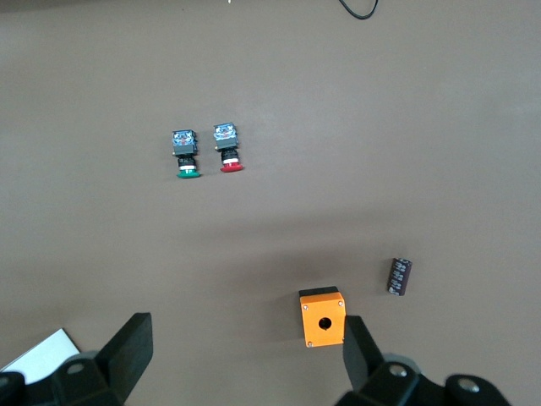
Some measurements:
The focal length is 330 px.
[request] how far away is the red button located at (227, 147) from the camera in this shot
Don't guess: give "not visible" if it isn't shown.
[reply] 54.9 cm
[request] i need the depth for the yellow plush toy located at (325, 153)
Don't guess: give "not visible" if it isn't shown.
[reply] not visible
